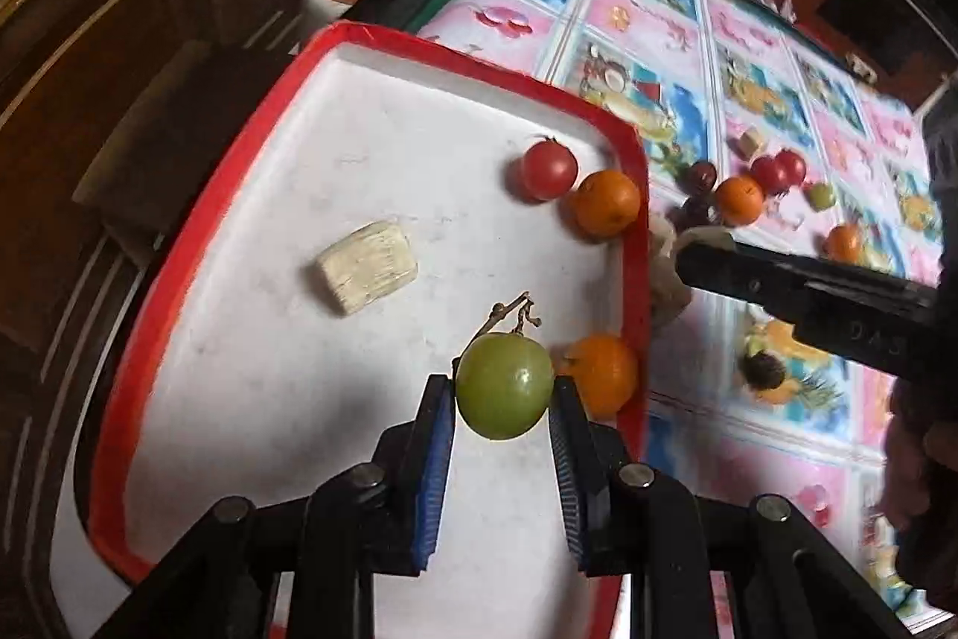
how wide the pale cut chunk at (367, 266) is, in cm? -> 3.7 cm
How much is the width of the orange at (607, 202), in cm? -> 3.8 cm
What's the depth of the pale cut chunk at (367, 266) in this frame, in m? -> 0.172 m
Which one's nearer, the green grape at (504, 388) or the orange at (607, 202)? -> the green grape
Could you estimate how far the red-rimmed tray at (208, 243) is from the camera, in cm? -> 16.8 cm
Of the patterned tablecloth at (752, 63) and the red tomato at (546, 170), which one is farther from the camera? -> the patterned tablecloth
